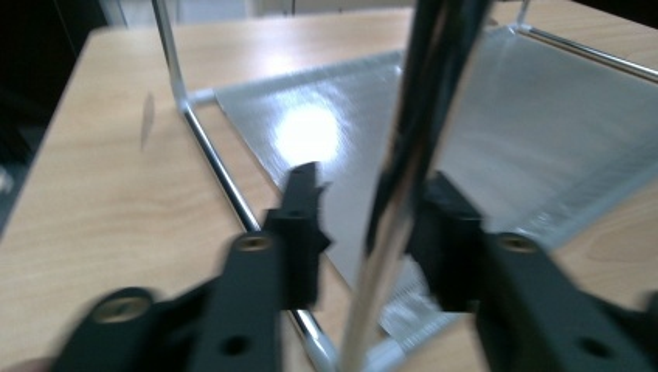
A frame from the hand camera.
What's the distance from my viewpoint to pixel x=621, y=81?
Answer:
about 38.1cm
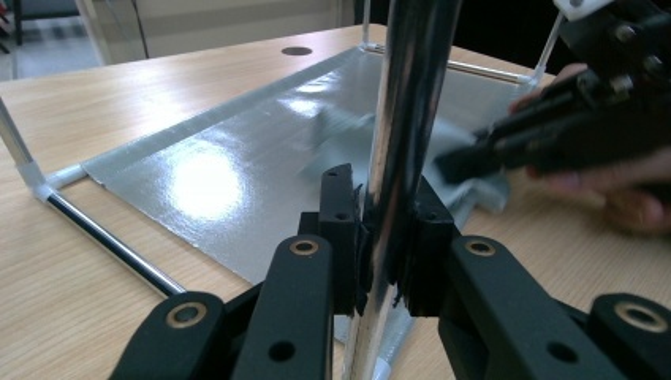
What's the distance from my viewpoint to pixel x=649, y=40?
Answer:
about 15.5cm
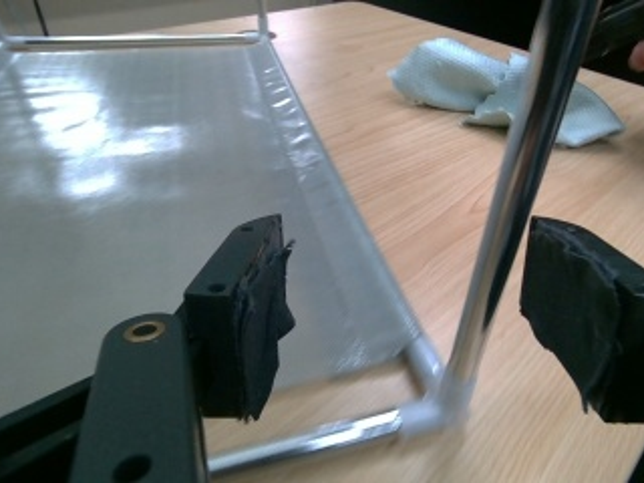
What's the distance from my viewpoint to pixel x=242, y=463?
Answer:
about 14.7cm
